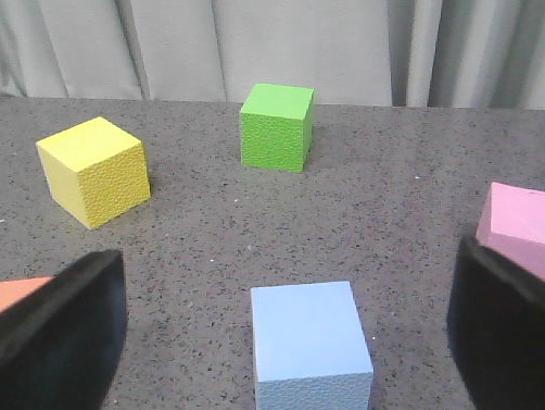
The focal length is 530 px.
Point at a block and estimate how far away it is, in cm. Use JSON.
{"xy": [313, 367], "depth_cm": 27.4}
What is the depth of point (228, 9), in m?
0.58
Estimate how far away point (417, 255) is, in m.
0.42
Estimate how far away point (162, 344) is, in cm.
35.3
